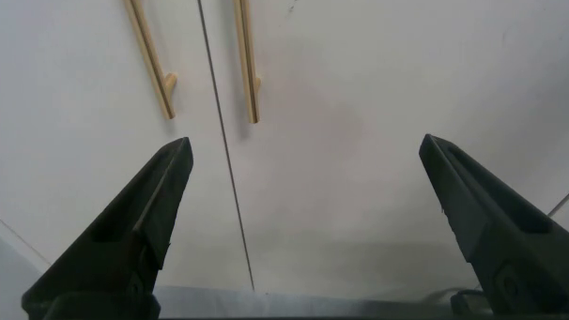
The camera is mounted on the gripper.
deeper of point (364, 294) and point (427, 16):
point (364, 294)
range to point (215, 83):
27 centimeters
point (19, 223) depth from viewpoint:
46 centimeters
